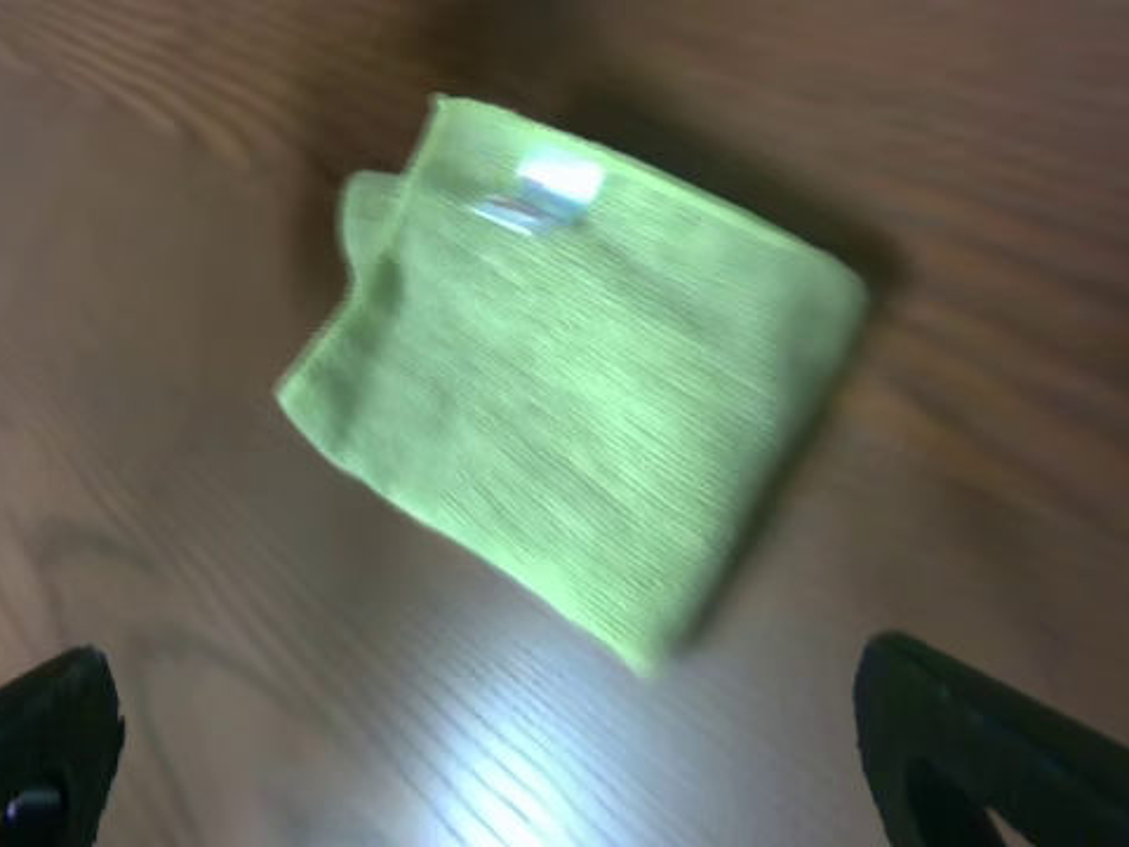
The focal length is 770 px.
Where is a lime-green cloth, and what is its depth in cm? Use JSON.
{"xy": [560, 379], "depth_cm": 22.0}
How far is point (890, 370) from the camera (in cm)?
21.6
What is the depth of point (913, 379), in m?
0.213
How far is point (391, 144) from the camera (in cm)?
32.2
